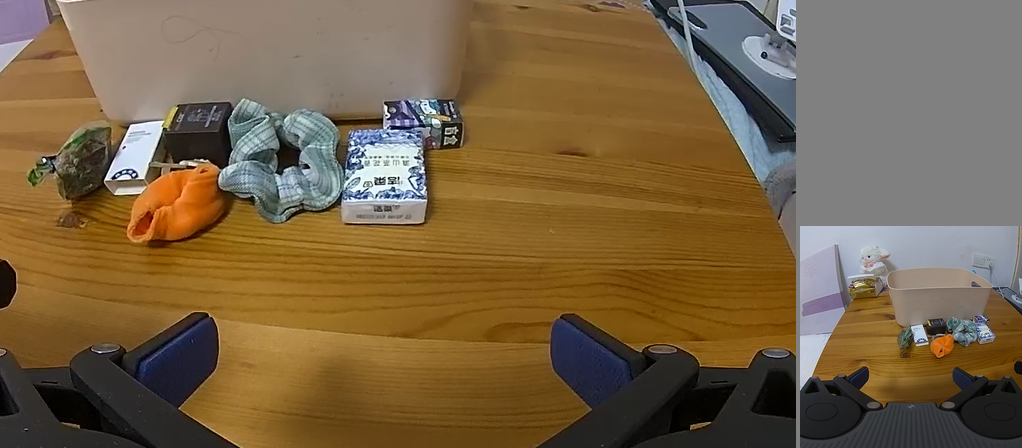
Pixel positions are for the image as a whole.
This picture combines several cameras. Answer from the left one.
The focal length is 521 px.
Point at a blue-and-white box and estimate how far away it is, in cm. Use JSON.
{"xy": [387, 175], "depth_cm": 29.0}
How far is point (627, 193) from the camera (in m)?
0.313
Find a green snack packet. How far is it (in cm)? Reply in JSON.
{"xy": [81, 160], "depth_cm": 28.3}
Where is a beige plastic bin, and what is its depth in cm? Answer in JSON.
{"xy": [284, 22], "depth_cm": 28.5}
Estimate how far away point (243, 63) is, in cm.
30.5
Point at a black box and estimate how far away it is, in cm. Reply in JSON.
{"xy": [198, 131], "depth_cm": 30.5}
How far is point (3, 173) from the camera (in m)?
0.324
